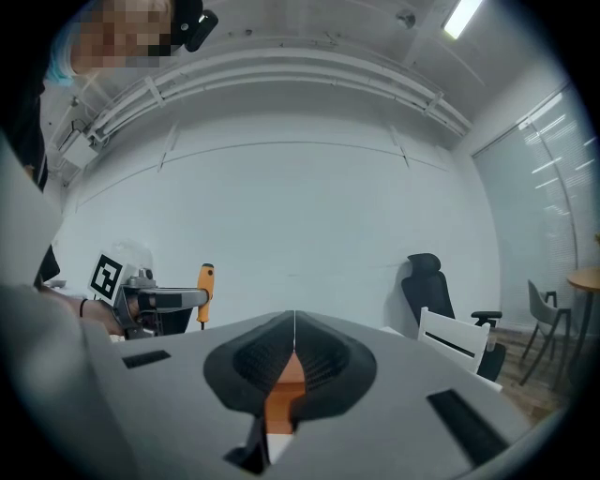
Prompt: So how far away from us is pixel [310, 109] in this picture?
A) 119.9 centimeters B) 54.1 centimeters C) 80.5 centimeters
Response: A)

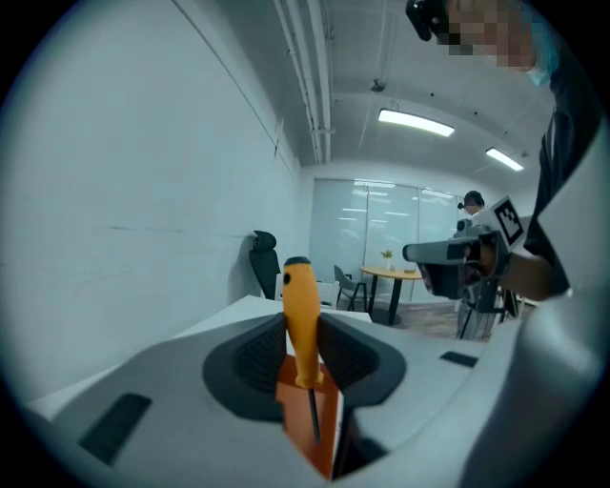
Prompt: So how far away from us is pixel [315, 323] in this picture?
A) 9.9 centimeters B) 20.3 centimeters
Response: A)

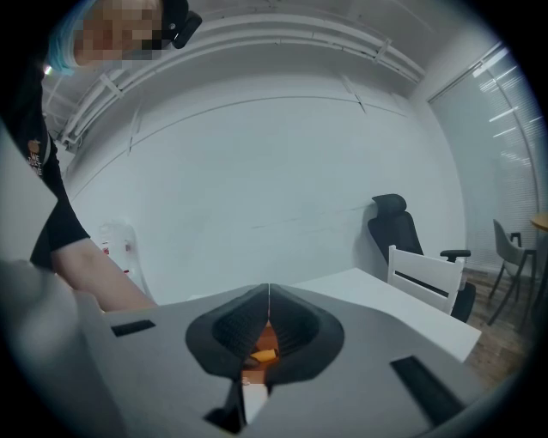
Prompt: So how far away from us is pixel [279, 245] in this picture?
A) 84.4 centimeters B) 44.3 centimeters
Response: A)

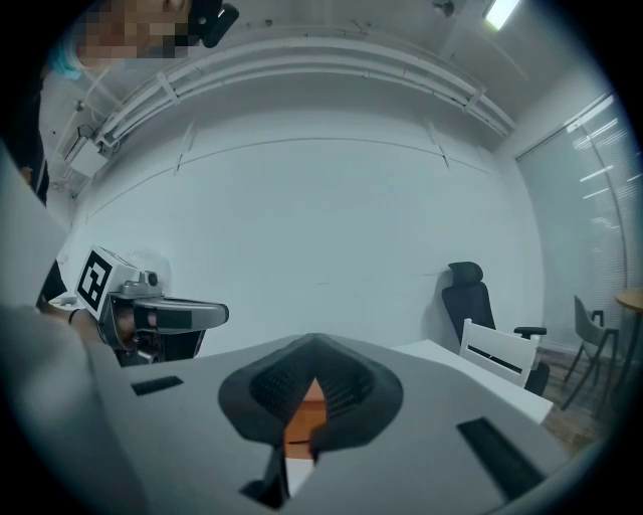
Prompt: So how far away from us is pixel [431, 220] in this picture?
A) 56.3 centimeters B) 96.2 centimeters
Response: B)

